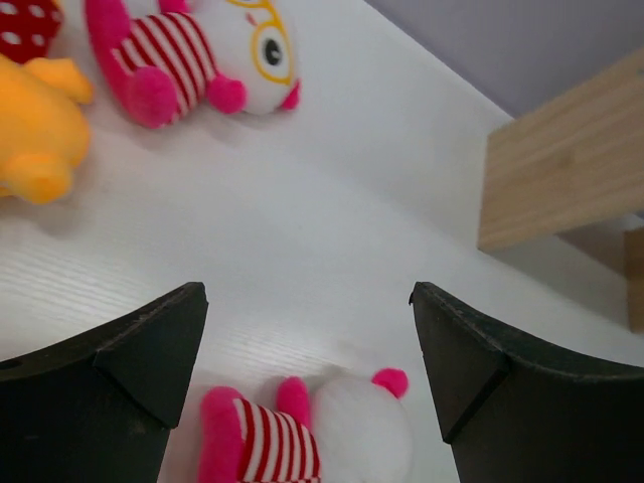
Of the spot at (286, 290) and the spot at (447, 155), is the latter farther from the camera? (Y/N) -> Y
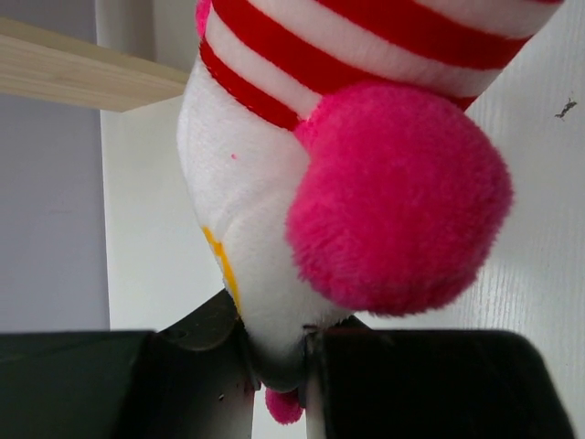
Of the spot at (375, 99) and the spot at (527, 217), is the latter farther from the camera? (Y/N) -> Y
